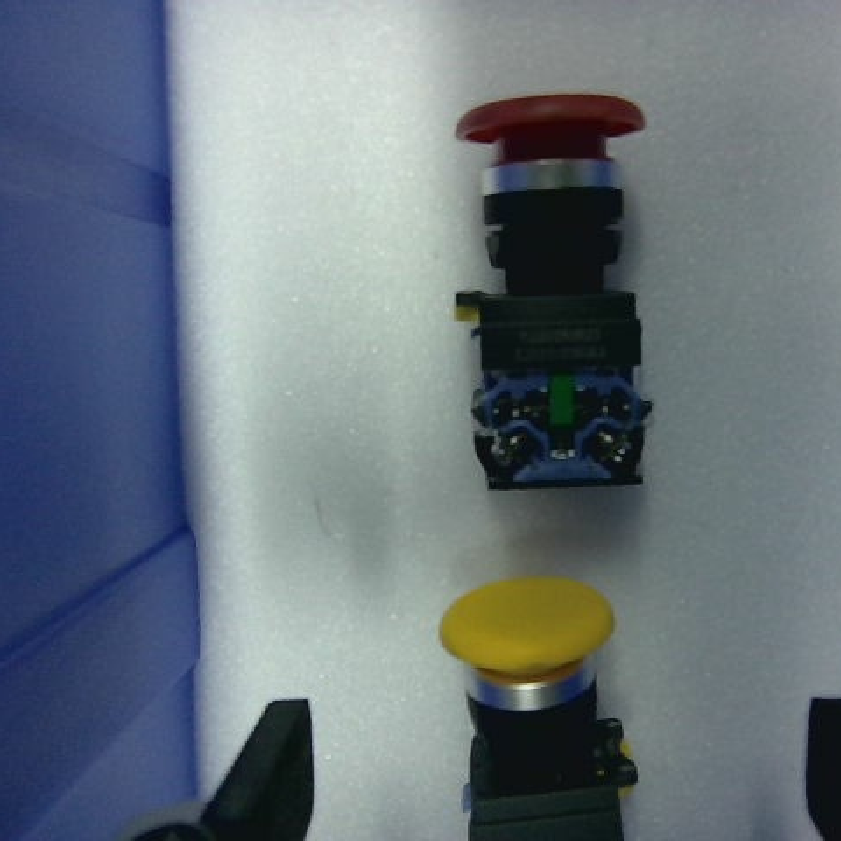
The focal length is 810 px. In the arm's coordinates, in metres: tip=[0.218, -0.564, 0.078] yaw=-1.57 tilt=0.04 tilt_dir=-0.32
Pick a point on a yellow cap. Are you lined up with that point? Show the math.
Yellow cap: pixel (521, 626)
Spot straight below the gripper: (563, 694)
Error right in the image ≈ -0.008 m
Error up in the image ≈ 0.014 m
Image right, in the arm's axes = (cos(yaw), sin(yaw)) = (cos(-1.57), sin(-1.57)) = (0.001, -1.000)
Image up, in the arm's axes = (-sin(yaw), cos(yaw)) = (1.000, 0.001)
Move = error right * image right + error up * image up = -0.008 * (0.001, -1.000) + 0.014 * (1.000, 0.001) = (0.014, 0.008) m
New position = tip + move = (0.218, -0.564) + (0.014, 0.008) = (0.232, -0.556) m
Length of the move = sqrt(0.014^2 + 0.008^2) = 0.016 m
Lined up (within 0.02 m)? 0.016 < 0.02, so yes
